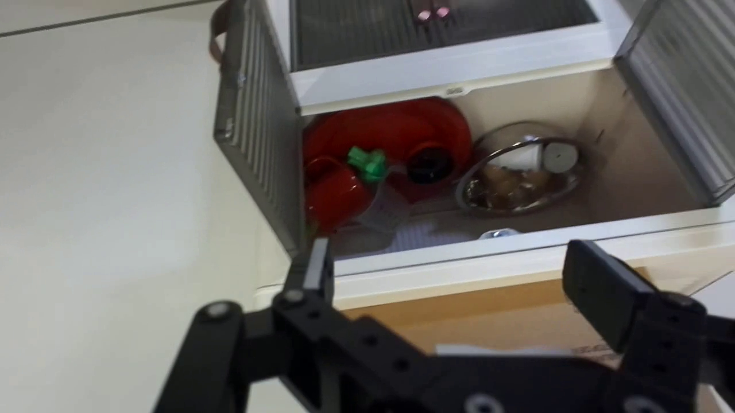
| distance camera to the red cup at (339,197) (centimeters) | 60.4 |
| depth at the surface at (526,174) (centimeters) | 62.7 |
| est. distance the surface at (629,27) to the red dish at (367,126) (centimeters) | 33.8 |
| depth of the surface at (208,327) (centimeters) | 10.1 |
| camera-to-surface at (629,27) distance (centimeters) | 50.5 |
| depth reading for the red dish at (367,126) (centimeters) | 57.8 |
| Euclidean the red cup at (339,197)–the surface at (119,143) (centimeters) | 56.3 |
